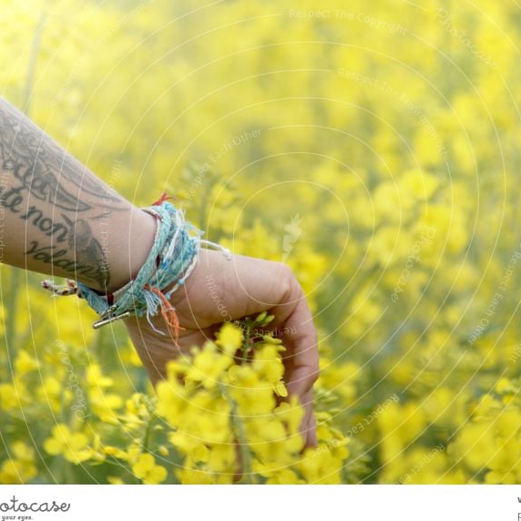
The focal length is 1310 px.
Input: What's the minimum gripper opening that fits around the friendship bracelet at [150, 274]?
Output: Roughly 7.6 centimeters
